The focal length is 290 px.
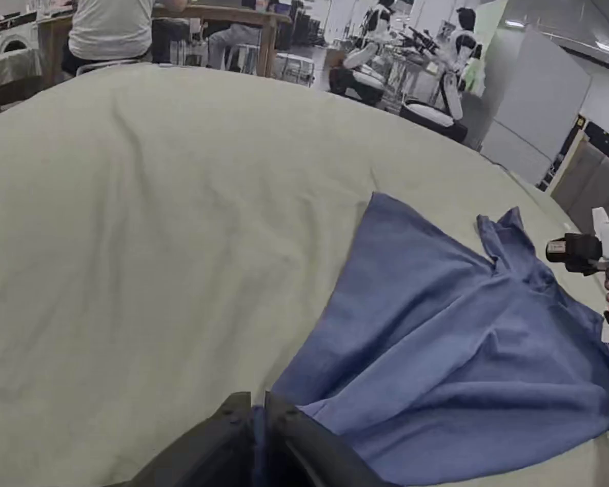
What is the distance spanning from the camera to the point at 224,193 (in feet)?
1.044

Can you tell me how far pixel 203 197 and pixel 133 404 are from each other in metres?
0.223

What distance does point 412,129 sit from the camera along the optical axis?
878mm

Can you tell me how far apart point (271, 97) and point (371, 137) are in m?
0.278

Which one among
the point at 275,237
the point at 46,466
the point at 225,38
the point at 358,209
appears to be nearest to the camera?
the point at 46,466

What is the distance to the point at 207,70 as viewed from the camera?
86.8 cm

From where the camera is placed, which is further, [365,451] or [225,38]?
[225,38]

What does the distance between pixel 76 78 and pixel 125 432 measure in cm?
106.4

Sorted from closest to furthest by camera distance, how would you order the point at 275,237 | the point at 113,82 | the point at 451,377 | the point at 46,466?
the point at 46,466 → the point at 451,377 → the point at 275,237 → the point at 113,82

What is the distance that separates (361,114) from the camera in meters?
0.822

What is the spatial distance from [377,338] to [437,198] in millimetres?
366

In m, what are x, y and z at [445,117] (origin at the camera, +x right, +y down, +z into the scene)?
(1.457, -1.283, 2.633)

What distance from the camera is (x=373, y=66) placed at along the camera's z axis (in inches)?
128.69

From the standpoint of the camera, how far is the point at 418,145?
0.740m

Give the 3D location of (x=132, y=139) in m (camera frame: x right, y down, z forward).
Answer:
(-0.252, -0.165, 0.373)

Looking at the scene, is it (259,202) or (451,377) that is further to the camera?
(259,202)

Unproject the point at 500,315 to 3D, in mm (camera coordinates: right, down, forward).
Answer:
(217, 71, 270)

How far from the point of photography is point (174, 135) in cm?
40.9

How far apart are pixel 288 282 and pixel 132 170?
241mm

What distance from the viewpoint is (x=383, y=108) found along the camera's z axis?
345.6 centimetres

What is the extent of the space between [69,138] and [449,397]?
576 mm

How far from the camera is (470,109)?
304.3 centimetres

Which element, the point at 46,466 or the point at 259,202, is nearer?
the point at 46,466
